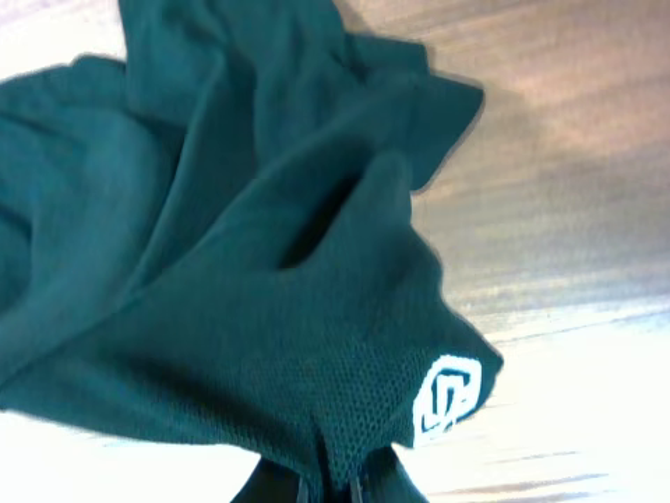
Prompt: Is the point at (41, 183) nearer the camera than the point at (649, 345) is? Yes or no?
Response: No.

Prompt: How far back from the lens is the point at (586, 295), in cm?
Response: 35.8

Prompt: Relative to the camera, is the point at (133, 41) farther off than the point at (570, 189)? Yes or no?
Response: Yes.

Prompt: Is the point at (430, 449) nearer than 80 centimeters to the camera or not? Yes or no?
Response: Yes.

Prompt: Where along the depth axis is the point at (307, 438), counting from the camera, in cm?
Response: 7.3

